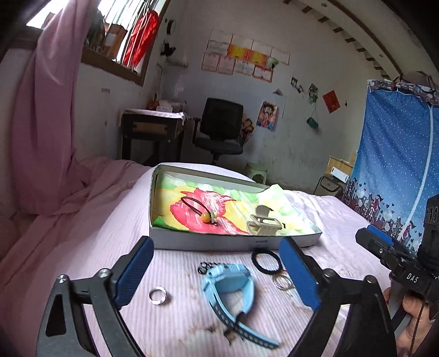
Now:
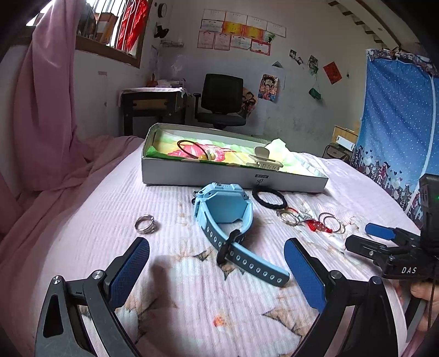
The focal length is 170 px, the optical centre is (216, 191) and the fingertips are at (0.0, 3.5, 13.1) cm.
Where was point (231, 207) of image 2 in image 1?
[234, 282]
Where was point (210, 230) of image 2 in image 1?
[218, 309]
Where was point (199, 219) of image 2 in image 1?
[208, 296]
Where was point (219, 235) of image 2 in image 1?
[226, 316]
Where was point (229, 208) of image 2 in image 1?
[233, 283]
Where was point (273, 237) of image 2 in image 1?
[268, 307]
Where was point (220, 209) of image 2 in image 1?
[225, 285]
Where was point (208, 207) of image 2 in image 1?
[216, 289]
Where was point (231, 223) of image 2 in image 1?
[233, 293]
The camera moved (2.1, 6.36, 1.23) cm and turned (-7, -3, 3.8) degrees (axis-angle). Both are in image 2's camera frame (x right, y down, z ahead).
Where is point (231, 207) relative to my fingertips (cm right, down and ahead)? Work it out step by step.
Match in image 1: (234, 282)
Lens distortion: too large to triangulate
Estimated depth ~ 16.2 cm
Right of the camera = (x - centre x) * depth / focal length = (231 - 216) * 16.2 / 170 = 1.4 cm
Down from the camera = (y - centre y) * depth / focal length = (207 - 191) * 16.2 / 170 = 1.5 cm
Offset = (right, down, depth) - fingertips = (1.4, 1.5, 16.2) - (0.0, 3.5, 13.1) = (1.4, -2.0, 3.1) cm
Would closing now pinch that exact spot? no
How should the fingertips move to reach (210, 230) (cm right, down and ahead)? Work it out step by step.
Match in image 1: (218, 309)
Lens distortion: too large to triangulate
Estimated depth ~ 13.1 cm
Right of the camera = (x - centre x) * depth / focal length = (210 - 216) * 13.1 / 170 = -0.5 cm
Down from the camera = (y - centre y) * depth / focal length = (230 - 191) * 13.1 / 170 = 3.0 cm
Offset = (right, down, depth) - fingertips = (-0.5, 3.0, 13.1) - (0.0, 3.5, 13.1) = (-0.5, -0.5, 0.0) cm
Would closing now pinch that exact spot? yes
